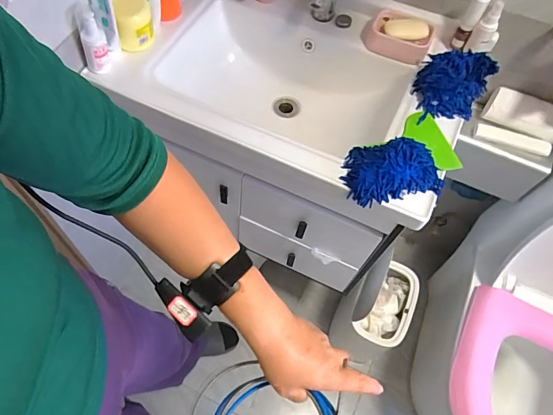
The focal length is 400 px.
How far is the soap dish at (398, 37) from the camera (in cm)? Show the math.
Edge pixels: (365, 27), (429, 48)
True size: about 13.9 cm
Apparent size = sqrt((429 - 365)^2 + (48 - 27)^2) = 67 px
Distance = focal length * true size / apparent size = 400 * 13.9 / 67 = 83.0 cm
